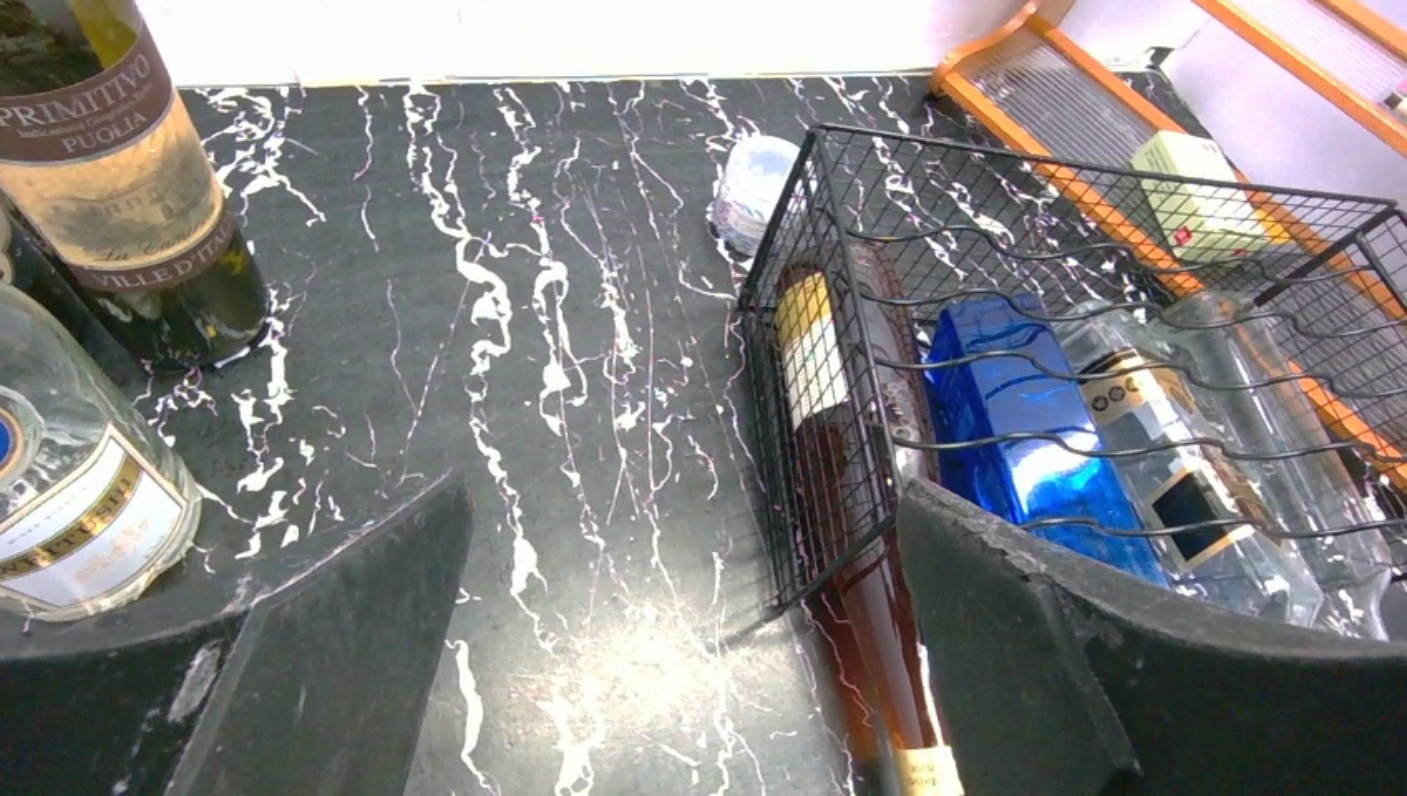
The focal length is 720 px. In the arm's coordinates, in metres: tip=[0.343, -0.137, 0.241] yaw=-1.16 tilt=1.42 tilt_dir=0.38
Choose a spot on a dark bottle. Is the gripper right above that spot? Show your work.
Dark bottle: pixel (110, 183)
Going straight down, the gripper lands at: (578, 681)
Error right in the picture ≈ -0.197 m
Error up in the picture ≈ 0.143 m
Picture right, in the arm's axes = (cos(yaw), sin(yaw)) = (cos(-1.16), sin(-1.16)) = (0.399, -0.917)
Picture up, in the arm's axes = (-sin(yaw), cos(yaw)) = (0.917, 0.399)
Move = error right · picture right + error up · picture up = -0.197 · (0.399, -0.917) + 0.143 · (0.917, 0.399) = (0.053, 0.238) m
Target = tip + move = (0.343, -0.137) + (0.053, 0.238) = (0.396, 0.101) m
Distance to move = √(0.053² + 0.238²) = 0.244 m
Lined up (within 0.02 m)? 0.244 ≥ 0.02, so no
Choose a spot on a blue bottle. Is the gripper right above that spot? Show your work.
Blue bottle: pixel (1027, 480)
Going straight down, the gripper lands at: (578, 681)
Error right in the picture ≈ 0.216 m
Error up in the picture ≈ 0.095 m
Picture right, in the arm's axes = (cos(yaw), sin(yaw)) = (cos(-1.16), sin(-1.16)) = (0.399, -0.917)
Picture up, in the arm's axes = (-sin(yaw), cos(yaw)) = (0.917, 0.399)
Move = error right · picture right + error up · picture up = 0.216 · (0.399, -0.917) + 0.095 · (0.917, 0.399) = (0.173, -0.160) m
Target = tip + move = (0.343, -0.137) + (0.173, -0.160) = (0.516, -0.297) m
Distance to move = √(0.173² + (-0.160)²) = 0.236 m
Lined up (within 0.02 m)? 0.236 ≥ 0.02, so no
